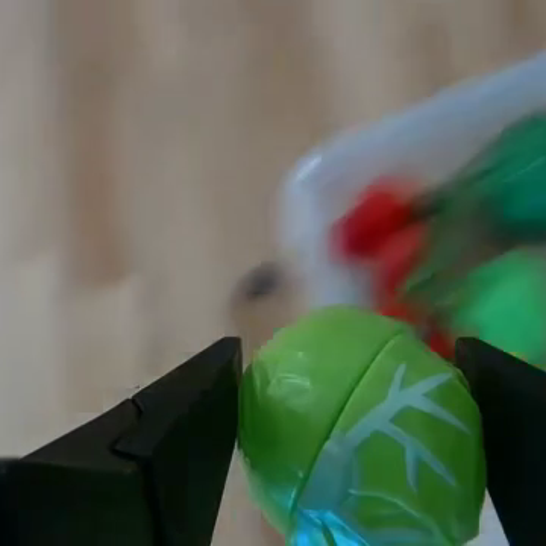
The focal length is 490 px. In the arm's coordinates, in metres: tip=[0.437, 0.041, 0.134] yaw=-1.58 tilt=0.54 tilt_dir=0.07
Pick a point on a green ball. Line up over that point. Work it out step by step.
Green ball: at (358, 425)
Spot straight below the gripper: (358, 363)
Gap right in the image ≈ -0.001 m
Gap up in the image ≈ -0.011 m
Image right, in the arm's axes = (cos(yaw), sin(yaw)) = (cos(-1.58), sin(-1.58)) = (-0.009, -1.000)
Image up, in the arm's axes = (-sin(yaw), cos(yaw)) = (1.000, -0.009)
Move = gap right · image right + gap up · image up = -0.001 · (-0.009, -1.000) + (-0.011) · (1.000, -0.009) = (-0.011, 0.001) m
Goal = tip + move = (0.437, 0.041) + (-0.011, 0.001) = (0.426, 0.042) m
Distance to move = √((-0.011)² + 0.001²) = 0.011 m
Lined up before moving (within 0.02 m)? 0.011 < 0.02, so yes
